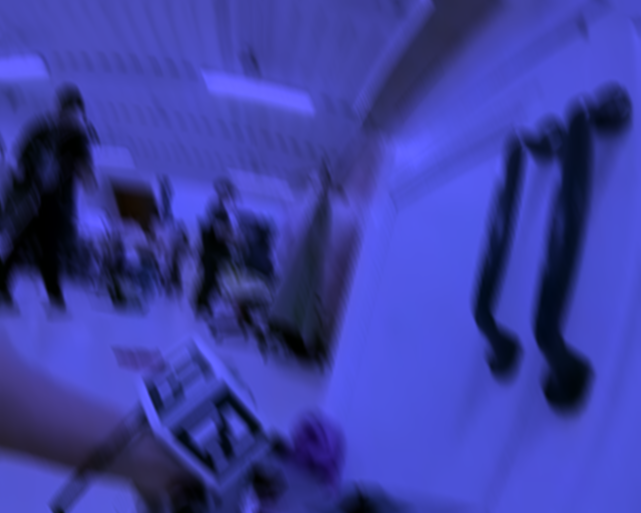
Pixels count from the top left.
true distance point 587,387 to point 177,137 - 5736 millimeters
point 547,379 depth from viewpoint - 87 millimeters
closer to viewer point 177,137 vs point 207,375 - Point 207,375
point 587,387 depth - 74 millimeters
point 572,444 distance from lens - 72 millimeters
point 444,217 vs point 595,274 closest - Point 595,274
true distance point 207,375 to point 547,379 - 199 millimeters
